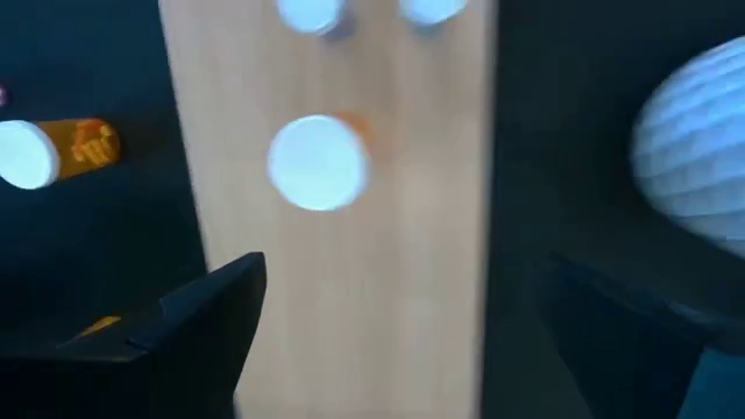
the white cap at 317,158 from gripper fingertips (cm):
9.2
